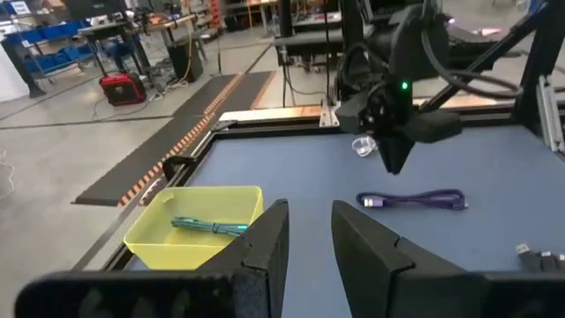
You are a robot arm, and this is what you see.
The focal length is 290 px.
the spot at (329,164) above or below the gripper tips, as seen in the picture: above
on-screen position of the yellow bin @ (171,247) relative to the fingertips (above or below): below
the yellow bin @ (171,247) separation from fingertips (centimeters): 34.0
